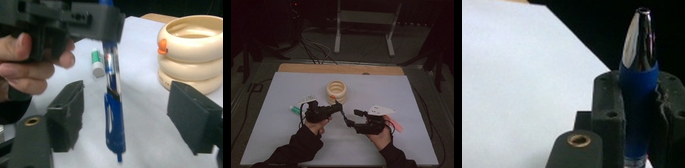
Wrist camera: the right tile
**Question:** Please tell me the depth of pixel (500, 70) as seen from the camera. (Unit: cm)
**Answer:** 35.8 cm

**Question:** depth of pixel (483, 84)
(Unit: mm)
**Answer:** 323 mm

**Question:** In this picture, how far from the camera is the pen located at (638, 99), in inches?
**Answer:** 3.5 in

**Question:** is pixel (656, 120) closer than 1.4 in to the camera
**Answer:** no

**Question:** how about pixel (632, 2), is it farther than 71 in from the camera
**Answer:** no

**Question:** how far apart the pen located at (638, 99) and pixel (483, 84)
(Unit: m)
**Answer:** 0.261 m

